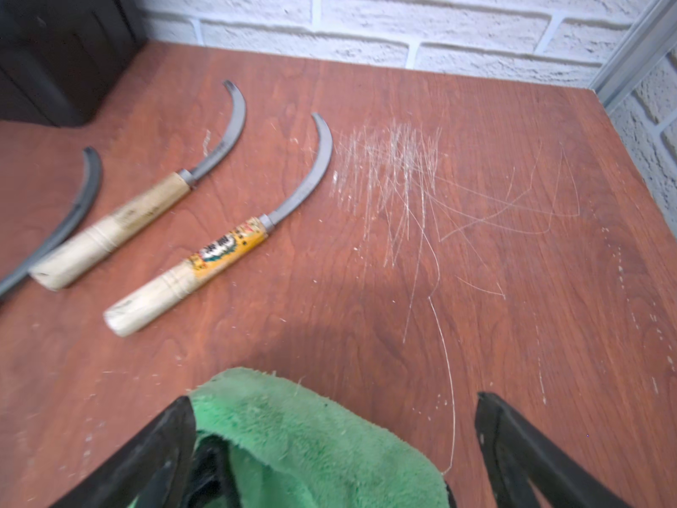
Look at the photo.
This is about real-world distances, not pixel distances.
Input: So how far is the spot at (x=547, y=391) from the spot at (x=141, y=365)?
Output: ~30.1 cm
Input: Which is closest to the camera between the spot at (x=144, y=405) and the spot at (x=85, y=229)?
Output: the spot at (x=144, y=405)
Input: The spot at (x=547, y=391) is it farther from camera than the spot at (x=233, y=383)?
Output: yes
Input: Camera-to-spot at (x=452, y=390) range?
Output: ~21.3 cm
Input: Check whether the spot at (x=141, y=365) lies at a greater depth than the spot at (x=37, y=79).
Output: no
